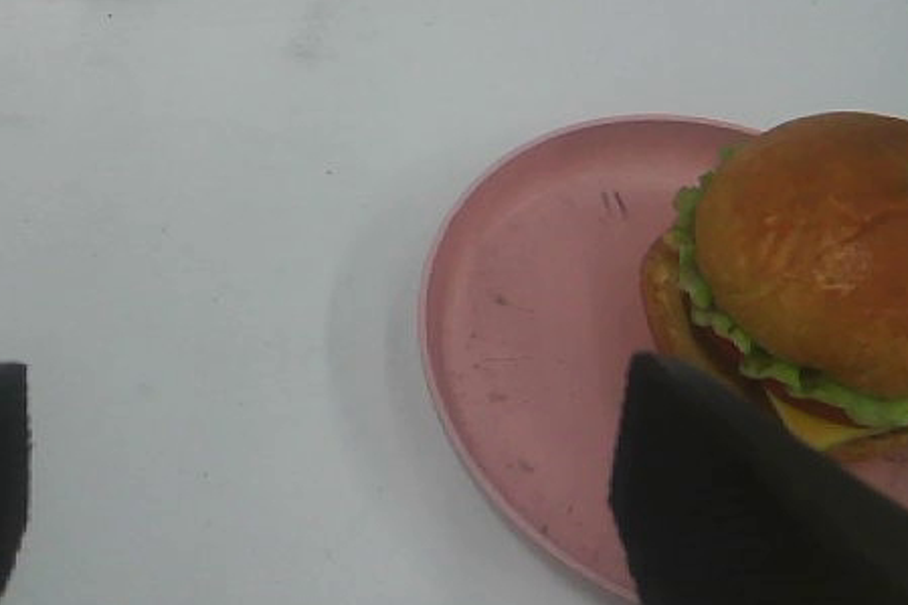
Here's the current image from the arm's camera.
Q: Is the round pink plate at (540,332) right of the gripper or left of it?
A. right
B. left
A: A.
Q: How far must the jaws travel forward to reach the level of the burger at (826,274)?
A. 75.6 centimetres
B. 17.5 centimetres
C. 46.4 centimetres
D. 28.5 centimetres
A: B.
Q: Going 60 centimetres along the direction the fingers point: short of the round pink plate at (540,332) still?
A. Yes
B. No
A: B.
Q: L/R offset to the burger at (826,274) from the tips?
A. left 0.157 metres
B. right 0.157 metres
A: B.
